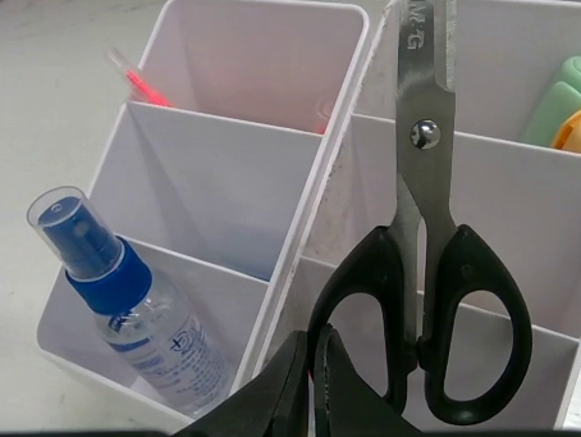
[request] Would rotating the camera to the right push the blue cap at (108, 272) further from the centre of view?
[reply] Yes.
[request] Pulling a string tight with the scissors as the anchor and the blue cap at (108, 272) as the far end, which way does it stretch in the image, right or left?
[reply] Left.
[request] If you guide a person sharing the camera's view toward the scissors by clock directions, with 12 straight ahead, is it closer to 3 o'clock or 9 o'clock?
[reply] 3 o'clock.
